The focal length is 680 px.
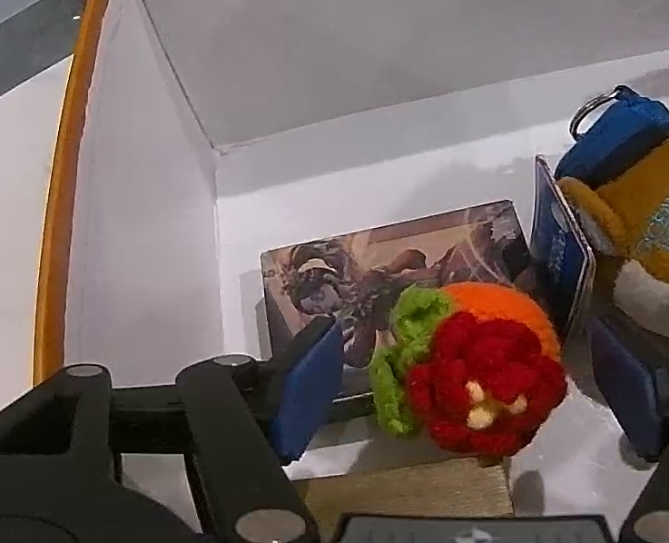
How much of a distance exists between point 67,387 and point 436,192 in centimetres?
18.5

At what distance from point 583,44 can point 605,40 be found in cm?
1.0

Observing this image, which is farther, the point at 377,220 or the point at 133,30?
the point at 377,220

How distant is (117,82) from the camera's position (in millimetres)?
184

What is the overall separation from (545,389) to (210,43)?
168 mm

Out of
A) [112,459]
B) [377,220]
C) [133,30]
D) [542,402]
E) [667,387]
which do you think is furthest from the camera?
[377,220]

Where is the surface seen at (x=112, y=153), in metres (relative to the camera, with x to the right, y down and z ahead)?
(-0.060, -0.029, 0.174)

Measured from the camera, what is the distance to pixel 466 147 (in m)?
0.263

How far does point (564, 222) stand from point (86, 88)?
0.433 feet

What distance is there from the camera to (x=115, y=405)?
0.098 meters

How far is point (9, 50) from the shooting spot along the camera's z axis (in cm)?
152.9

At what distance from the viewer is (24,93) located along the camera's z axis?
34.0 centimetres

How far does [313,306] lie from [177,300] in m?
0.043

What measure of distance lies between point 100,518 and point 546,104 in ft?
0.815

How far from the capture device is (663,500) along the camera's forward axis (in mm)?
64

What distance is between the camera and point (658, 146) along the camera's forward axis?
0.186 metres

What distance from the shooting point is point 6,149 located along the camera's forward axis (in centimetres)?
32.0

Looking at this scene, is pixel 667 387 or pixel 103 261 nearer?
pixel 667 387

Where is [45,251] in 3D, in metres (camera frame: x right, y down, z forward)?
(-0.060, -0.002, 0.132)

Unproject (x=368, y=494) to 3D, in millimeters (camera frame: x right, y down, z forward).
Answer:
(6, 51, 151)

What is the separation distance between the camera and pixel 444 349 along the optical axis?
0.495ft

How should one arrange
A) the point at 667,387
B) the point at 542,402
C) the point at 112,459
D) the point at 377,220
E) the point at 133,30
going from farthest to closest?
the point at 377,220 > the point at 133,30 > the point at 542,402 > the point at 667,387 > the point at 112,459
